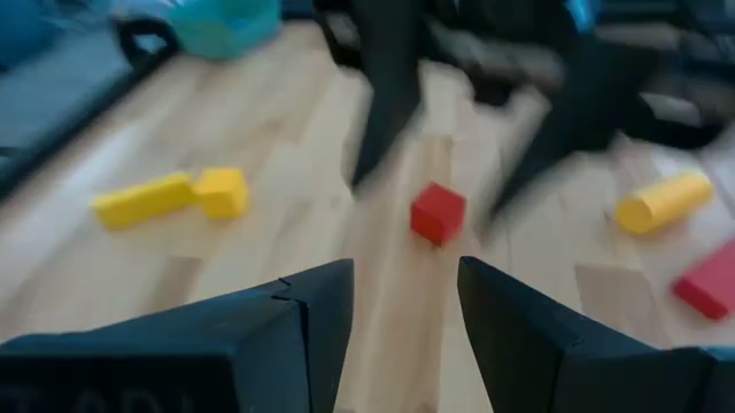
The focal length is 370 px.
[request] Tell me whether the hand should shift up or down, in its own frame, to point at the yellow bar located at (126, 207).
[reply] Down.
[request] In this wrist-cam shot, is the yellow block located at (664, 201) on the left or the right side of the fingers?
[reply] Right.
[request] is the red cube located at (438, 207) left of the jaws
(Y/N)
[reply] N.
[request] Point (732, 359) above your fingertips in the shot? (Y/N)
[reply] N.
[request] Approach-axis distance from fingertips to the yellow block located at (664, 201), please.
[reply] 15.5 cm.
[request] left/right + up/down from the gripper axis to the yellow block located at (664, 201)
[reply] Right 20.0 cm, then down 2.9 cm.
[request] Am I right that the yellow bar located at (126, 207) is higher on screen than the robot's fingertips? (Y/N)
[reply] Y.
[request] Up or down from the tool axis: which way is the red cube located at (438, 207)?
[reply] Down.
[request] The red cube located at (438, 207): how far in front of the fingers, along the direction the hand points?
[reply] 15.6 cm.
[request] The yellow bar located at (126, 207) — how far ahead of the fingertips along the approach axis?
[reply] 18.7 cm.
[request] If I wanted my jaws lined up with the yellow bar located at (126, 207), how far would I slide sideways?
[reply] Left 21.1 cm.
